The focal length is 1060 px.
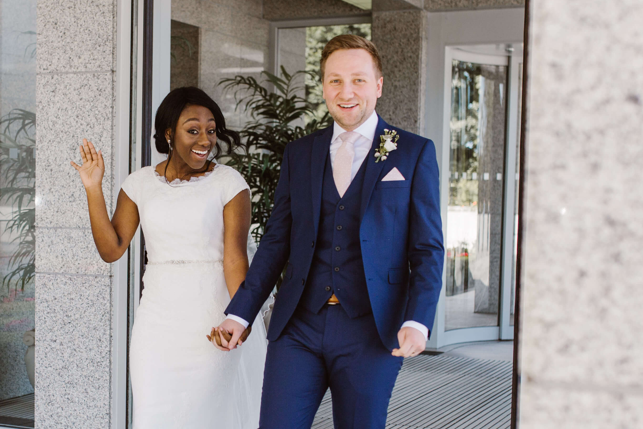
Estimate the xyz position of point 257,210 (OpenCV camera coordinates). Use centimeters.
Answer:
(-38, -3, 632)

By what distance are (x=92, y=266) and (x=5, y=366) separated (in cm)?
112

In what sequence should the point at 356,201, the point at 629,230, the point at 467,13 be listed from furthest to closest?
1. the point at 467,13
2. the point at 356,201
3. the point at 629,230

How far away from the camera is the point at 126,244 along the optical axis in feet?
12.9

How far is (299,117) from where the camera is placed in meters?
6.87

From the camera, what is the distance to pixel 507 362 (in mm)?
9474

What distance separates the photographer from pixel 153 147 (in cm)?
435

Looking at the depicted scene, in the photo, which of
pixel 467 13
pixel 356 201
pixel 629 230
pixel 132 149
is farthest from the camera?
pixel 467 13

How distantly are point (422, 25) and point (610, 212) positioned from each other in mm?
8959

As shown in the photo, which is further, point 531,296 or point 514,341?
point 514,341

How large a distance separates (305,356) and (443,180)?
700cm

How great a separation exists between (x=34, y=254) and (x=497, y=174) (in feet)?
19.8

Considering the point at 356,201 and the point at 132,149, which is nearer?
the point at 356,201

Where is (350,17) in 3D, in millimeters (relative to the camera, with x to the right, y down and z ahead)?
(260, -1839, 10088)

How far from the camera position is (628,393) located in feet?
3.73

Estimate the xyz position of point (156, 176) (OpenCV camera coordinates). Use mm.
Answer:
(-595, -139, 3791)

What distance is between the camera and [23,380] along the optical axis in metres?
6.02

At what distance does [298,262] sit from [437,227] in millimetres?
445

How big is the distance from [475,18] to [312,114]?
79.0 inches

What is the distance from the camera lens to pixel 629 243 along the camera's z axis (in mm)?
1144

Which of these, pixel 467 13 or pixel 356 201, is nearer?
pixel 356 201

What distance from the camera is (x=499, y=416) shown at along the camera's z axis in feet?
22.7

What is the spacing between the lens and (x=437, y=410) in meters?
7.11
